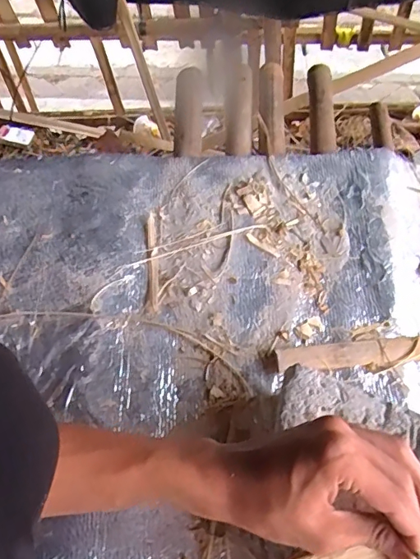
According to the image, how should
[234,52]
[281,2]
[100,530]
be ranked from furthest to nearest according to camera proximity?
[234,52] → [281,2] → [100,530]

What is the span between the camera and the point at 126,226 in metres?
0.617

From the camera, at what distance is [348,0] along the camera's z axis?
878 mm

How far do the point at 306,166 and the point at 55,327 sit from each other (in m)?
0.405

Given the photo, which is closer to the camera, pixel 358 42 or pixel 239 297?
pixel 239 297

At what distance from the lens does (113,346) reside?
539 millimetres

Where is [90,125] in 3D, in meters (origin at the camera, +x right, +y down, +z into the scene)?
(-0.352, -0.457, 1.386)

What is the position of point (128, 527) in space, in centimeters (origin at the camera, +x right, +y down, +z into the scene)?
(-7.8, 23.9, 45.2)

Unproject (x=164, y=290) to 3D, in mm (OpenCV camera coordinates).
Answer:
(-56, 14, 579)

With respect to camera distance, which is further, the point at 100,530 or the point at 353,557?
the point at 100,530

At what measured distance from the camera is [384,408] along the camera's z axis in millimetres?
414

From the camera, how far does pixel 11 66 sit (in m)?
1.236

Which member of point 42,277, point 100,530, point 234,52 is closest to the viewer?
point 100,530

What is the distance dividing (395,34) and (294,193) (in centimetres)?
77.1

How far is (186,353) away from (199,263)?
12.0 centimetres

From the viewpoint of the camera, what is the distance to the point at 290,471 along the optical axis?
288mm

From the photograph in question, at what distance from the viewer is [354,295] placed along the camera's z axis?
1.880 ft

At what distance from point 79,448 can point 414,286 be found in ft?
1.457

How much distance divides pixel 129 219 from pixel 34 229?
0.415ft

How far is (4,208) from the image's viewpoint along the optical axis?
2.080ft

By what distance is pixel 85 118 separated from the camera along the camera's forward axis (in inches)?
53.92

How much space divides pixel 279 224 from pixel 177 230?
0.440 ft

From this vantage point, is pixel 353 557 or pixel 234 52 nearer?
pixel 353 557
